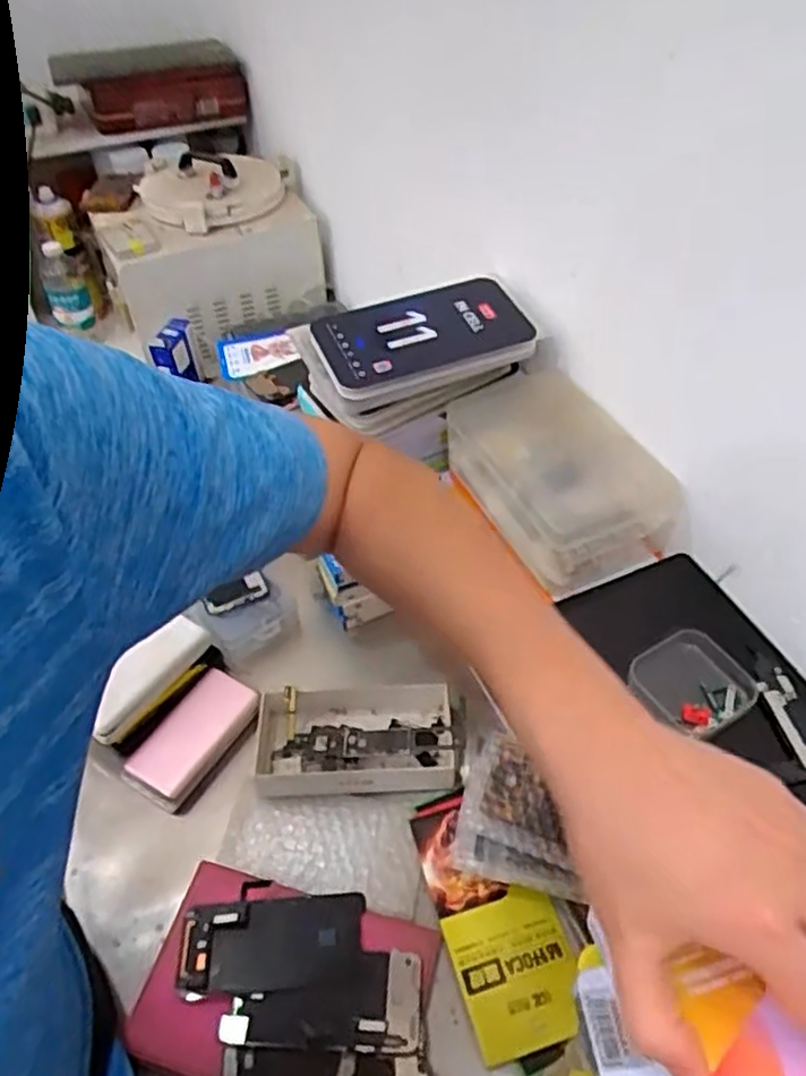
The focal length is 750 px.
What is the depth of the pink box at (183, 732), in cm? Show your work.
Opposite edges: (242, 682), (145, 795)
Physical size ≈ 14.2 cm
Apparent size = √((242 − 145)² + (795 − 682)²) = 149 px
Distance from the camera = focal length × physical size / apparent size = 750 × 14.2 / 149 = 71.5 cm
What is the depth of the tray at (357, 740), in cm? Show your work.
Opposite edges: (256, 743), (457, 739)
Physical size ≈ 19.1 cm
Apparent size = √((457 − 256)² + (743 − 739)²) = 201 px
Distance from the camera = focal length × physical size / apparent size = 750 × 19.1 / 201 = 71.3 cm
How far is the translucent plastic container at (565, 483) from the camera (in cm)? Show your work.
Opposite edges: (492, 385), (638, 566)
Physical size ≈ 18.7 cm
Apparent size = √((638 − 492)² + (566 − 385)²) = 233 px
Distance from the camera = focal length × physical size / apparent size = 750 × 18.7 / 233 = 60.2 cm
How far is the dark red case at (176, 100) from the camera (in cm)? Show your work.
Opposite edges: (91, 108), (247, 88)
Physical size ≈ 27.1 cm
Apparent size = √((247 − 91)² + (108 − 88)²) = 157 px
Distance from the camera = focal length × physical size / apparent size = 750 × 27.1 / 157 = 129.5 cm
